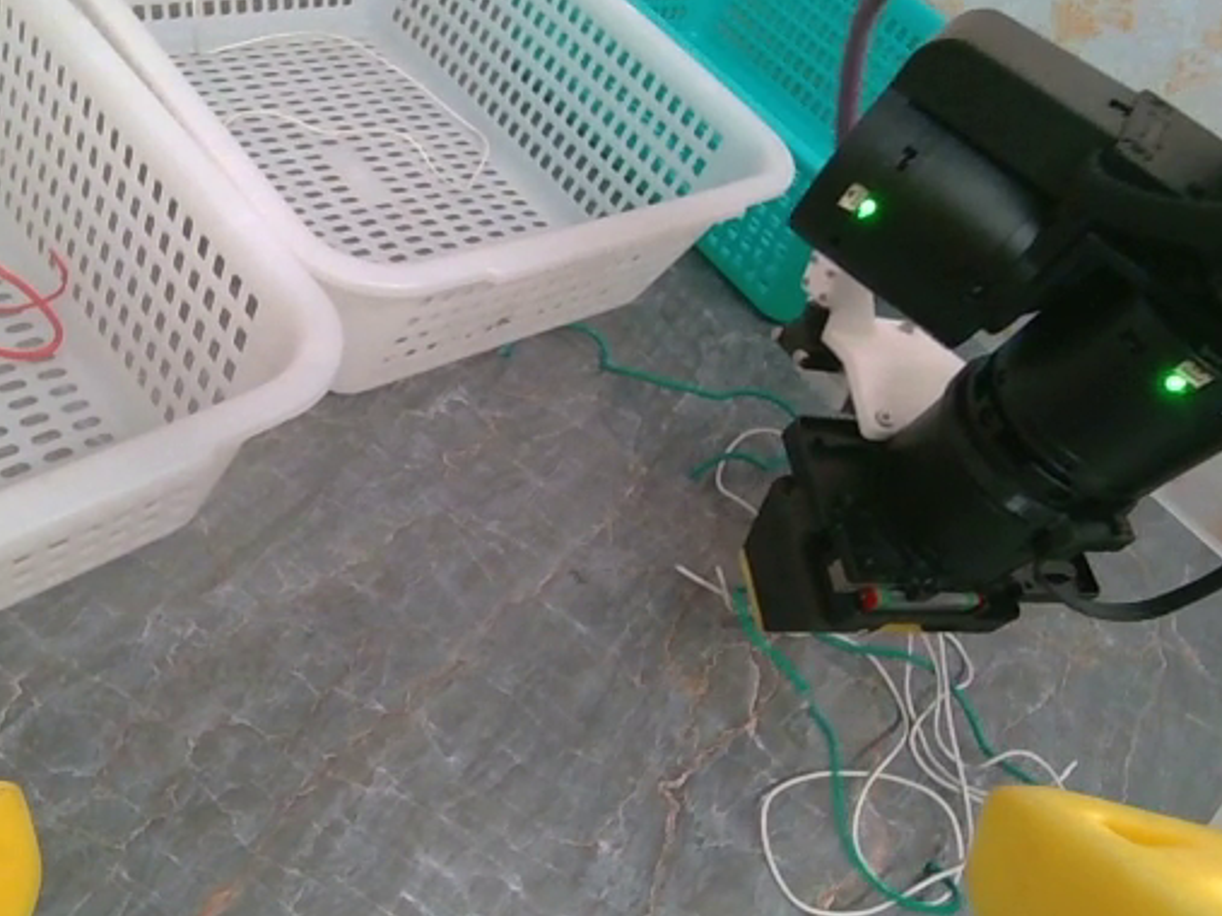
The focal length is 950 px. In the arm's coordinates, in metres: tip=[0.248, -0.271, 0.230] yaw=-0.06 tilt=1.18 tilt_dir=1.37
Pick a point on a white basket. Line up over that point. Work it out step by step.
White basket: pixel (10, 78)
Spot straight below the gripper: below the image
Offset right in the image ≈ -0.161 m
Offset up in the image ≈ 0.333 m
Image right, in the arm's axes = (cos(yaw), sin(yaw)) = (cos(-0.06), sin(-0.06)) = (0.998, -0.060)
Image up, in the arm's axes = (-sin(yaw), cos(yaw)) = (0.060, 0.998)
Move = offset right · image right + offset up · image up = -0.161 · (0.998, -0.060) + 0.333 · (0.060, 0.998) = (-0.141, 0.342) m
Target = tip + move = (0.248, -0.271) + (-0.141, 0.342) = (0.107, 0.071) m
Distance to move = √((-0.141)² + 0.342²) = 0.370 m
Lined up already (within 0.02 m)? 0.370 ≥ 0.02, so no
